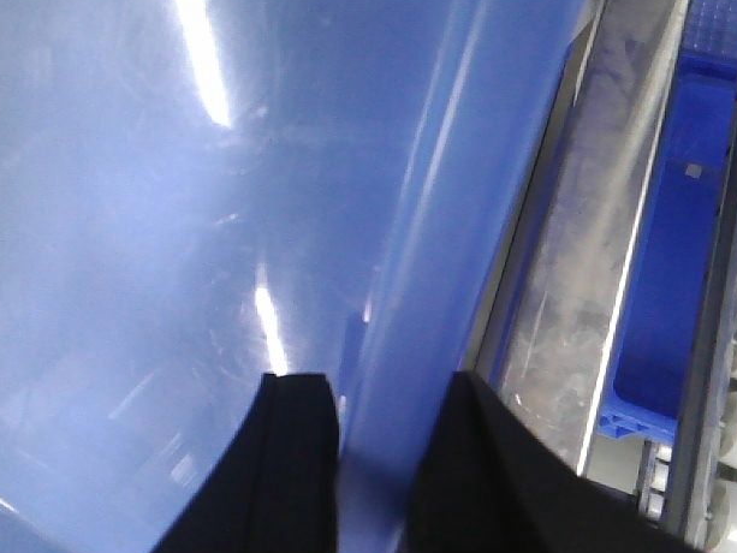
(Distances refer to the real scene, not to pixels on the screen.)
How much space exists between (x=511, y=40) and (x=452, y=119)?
3.5cm

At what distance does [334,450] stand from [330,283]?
0.085 meters

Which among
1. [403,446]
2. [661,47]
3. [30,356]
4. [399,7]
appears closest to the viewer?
[403,446]

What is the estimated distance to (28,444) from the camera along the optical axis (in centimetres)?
21.1

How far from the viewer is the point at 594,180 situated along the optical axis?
23.3 cm

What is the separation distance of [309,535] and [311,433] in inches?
0.82

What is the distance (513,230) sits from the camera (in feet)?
0.775

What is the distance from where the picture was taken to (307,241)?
0.576 ft

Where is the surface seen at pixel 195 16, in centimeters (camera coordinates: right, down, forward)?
(-5.0, -7.5, 16.9)

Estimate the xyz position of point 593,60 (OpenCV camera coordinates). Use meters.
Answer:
(0.095, -0.092, 0.252)

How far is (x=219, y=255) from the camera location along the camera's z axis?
18.2cm

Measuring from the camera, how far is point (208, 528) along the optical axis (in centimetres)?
6.9

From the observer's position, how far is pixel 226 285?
0.599ft

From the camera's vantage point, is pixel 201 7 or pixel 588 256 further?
pixel 588 256

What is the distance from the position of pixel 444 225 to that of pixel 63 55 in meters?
0.137

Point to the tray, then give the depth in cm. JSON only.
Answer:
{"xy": [161, 223], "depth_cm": 18.4}

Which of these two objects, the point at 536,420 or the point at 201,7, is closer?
the point at 201,7

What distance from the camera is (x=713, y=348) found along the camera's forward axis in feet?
0.871
